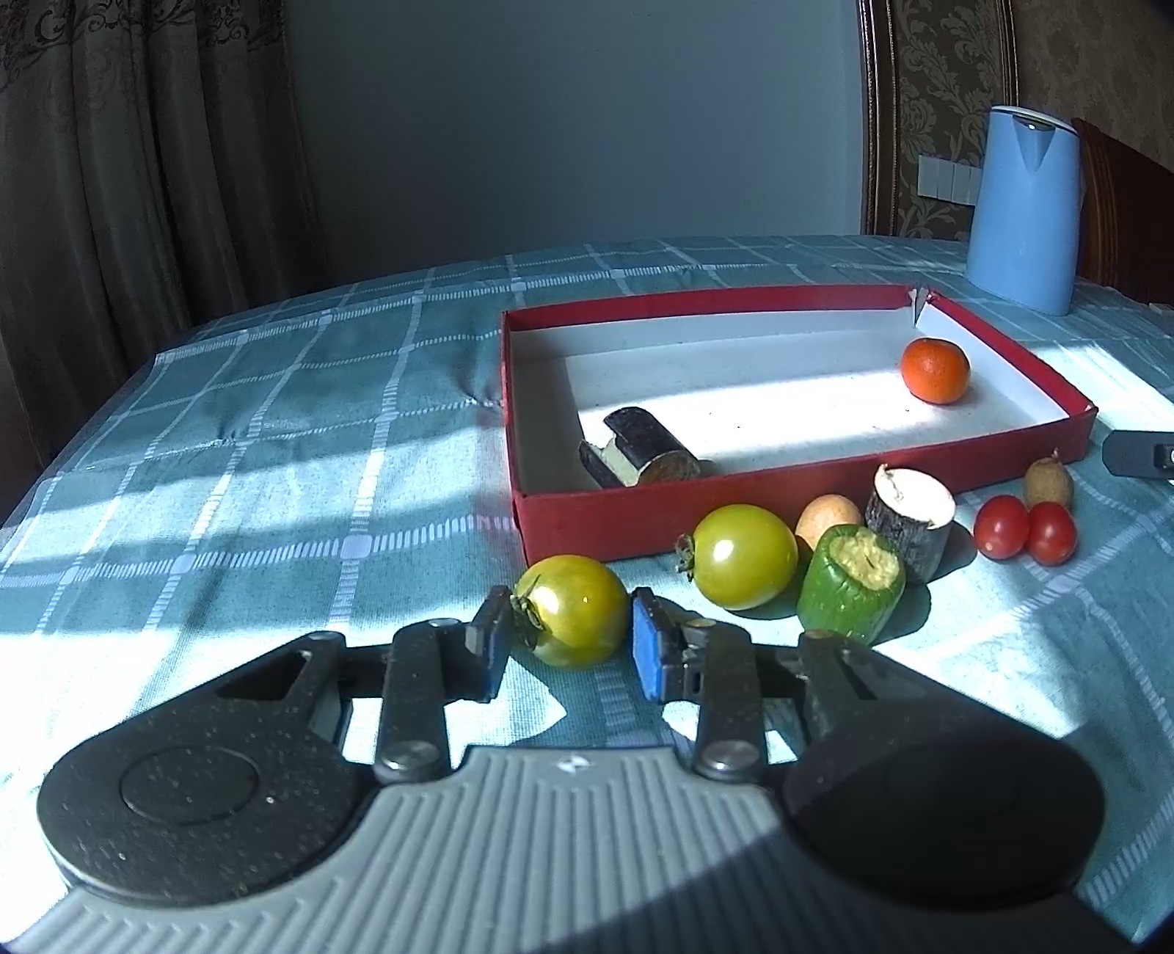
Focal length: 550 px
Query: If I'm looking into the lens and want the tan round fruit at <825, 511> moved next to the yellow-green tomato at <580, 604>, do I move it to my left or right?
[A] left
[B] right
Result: B
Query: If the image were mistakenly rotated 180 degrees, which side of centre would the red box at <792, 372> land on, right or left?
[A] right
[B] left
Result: B
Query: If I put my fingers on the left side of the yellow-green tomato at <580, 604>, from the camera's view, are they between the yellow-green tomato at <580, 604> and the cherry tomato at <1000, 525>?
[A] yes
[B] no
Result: B
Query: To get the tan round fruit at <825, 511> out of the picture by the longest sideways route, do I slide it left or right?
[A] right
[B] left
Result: B
